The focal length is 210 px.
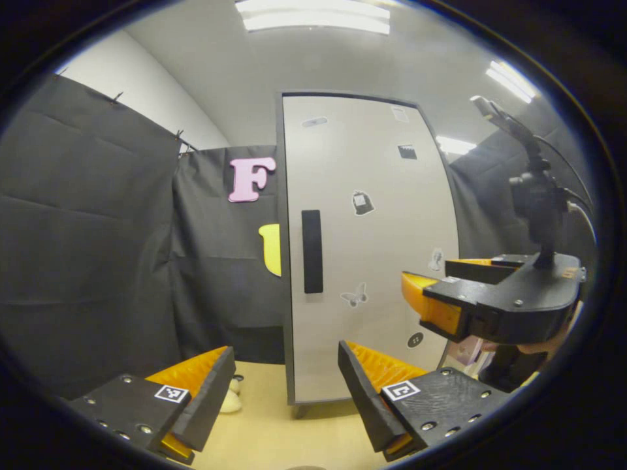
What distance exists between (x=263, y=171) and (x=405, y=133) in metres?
1.030

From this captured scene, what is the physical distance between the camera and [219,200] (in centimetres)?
116.0

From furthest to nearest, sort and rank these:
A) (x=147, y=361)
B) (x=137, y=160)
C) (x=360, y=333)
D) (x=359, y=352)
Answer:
(x=137, y=160)
(x=147, y=361)
(x=360, y=333)
(x=359, y=352)

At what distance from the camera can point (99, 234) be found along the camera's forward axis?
525 millimetres

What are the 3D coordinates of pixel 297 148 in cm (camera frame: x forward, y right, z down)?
(38.5, -2.6, -19.6)

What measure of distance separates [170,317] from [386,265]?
1.083 meters

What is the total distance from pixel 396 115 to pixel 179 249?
1192mm

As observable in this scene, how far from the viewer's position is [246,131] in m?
2.678

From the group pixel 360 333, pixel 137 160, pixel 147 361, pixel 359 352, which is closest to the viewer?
pixel 359 352

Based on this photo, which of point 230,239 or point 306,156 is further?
point 230,239

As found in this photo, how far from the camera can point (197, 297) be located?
0.946 meters

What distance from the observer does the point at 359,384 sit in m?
0.083

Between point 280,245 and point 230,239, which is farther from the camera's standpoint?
point 230,239

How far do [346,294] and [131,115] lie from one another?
144.1cm

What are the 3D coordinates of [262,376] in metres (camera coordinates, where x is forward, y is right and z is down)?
(0.608, -0.164, 0.618)

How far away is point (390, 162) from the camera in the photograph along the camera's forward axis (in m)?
0.397

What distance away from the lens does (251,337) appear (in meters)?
0.958

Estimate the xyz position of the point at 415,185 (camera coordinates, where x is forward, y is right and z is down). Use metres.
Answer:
(0.396, 0.221, -0.116)

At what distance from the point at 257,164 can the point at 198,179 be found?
40.9 centimetres

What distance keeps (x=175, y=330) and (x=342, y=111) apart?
1.302m

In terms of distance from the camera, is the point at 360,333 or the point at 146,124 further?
the point at 146,124

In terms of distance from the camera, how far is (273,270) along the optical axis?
1.057 metres

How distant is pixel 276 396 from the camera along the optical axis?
1.568 ft
